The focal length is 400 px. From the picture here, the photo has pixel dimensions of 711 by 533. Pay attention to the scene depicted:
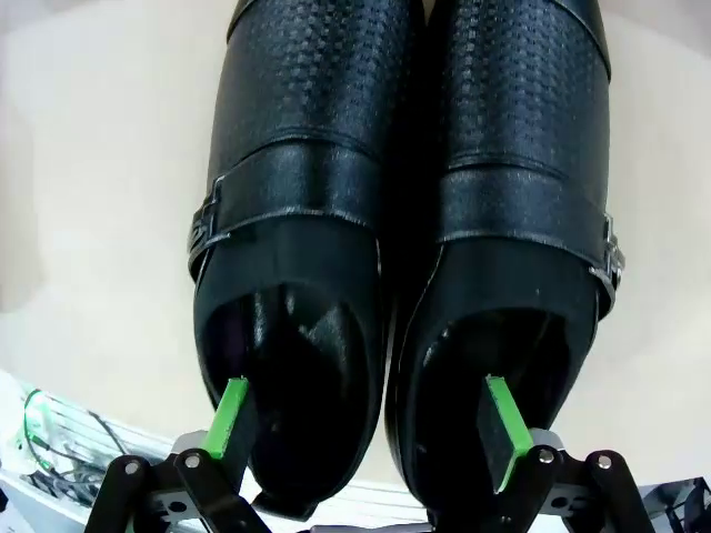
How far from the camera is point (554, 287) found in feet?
0.362

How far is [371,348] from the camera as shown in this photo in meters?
0.126

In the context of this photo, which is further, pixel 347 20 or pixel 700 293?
pixel 700 293

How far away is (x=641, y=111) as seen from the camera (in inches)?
6.18

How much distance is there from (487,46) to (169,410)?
11.51 inches

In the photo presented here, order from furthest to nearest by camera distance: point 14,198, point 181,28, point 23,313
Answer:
point 23,313 > point 14,198 > point 181,28

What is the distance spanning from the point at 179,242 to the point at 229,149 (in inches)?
4.05

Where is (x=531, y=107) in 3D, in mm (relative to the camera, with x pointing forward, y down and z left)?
(114, -54, -57)

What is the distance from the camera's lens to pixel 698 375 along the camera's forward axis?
20.5 centimetres

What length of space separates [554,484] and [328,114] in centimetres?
12.6

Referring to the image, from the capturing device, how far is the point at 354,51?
0.122m

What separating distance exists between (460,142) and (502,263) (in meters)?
0.041

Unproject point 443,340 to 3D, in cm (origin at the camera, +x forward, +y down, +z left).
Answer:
(11.2, 1.9, -2.5)

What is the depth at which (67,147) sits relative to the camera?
198mm

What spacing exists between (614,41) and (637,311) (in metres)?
0.151

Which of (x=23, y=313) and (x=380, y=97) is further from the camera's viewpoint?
(x=23, y=313)

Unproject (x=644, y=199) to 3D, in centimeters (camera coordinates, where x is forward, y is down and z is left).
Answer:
(17.3, -4.0, -15.4)

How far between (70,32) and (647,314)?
1.291 feet

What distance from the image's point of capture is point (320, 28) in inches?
4.74

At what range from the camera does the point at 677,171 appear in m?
0.164

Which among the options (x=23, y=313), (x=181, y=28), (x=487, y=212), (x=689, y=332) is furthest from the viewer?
(x=23, y=313)

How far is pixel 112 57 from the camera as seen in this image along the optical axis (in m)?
0.176

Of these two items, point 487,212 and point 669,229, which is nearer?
point 487,212
